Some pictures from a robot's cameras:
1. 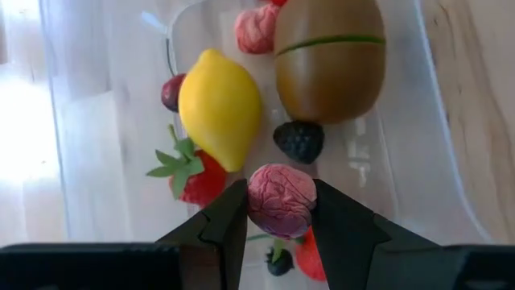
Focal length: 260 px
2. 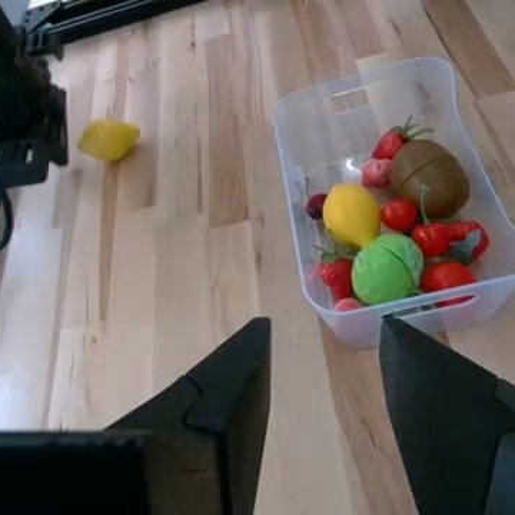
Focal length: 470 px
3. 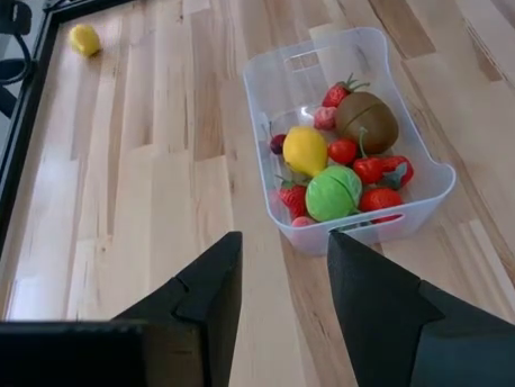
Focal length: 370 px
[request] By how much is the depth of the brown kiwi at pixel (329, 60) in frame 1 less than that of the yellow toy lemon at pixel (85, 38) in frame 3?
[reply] 444 millimetres
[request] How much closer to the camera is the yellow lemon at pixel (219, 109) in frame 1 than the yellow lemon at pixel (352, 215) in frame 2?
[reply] 216 millimetres
